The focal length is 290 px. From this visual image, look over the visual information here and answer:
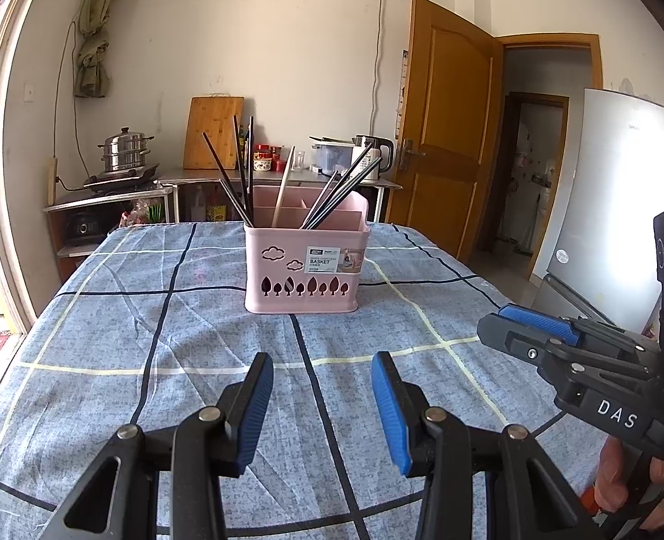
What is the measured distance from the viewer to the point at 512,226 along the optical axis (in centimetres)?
320.8

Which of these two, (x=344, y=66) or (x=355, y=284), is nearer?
(x=355, y=284)

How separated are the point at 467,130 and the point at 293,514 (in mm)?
1915

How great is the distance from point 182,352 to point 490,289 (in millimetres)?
493

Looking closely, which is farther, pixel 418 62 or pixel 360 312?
pixel 418 62

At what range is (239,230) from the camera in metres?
0.58

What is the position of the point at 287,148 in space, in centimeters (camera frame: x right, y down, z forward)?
(-25.5, -72.5, 157.7)

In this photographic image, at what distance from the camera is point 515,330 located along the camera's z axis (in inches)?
5.03

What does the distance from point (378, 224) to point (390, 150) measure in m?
0.79

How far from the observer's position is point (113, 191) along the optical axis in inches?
38.41

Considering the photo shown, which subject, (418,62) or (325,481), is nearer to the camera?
(325,481)

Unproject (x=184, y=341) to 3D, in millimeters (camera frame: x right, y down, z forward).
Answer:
(-154, 74, 262)

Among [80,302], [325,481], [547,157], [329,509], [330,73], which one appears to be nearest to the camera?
[329,509]

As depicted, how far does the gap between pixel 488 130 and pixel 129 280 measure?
2023 millimetres

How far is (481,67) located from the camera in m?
1.30

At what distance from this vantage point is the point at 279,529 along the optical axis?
4.78 inches

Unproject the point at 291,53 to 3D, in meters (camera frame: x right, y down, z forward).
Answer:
(-0.222, -1.289, 1.316)

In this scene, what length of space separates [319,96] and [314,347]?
1650 mm

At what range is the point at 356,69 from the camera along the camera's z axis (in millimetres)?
1467

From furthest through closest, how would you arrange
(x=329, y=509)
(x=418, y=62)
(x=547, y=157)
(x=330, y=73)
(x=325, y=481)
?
(x=547, y=157), (x=330, y=73), (x=418, y=62), (x=325, y=481), (x=329, y=509)

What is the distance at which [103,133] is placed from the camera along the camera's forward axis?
1.12 metres

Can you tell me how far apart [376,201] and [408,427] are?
1.44 meters

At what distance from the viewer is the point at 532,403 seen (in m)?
0.23
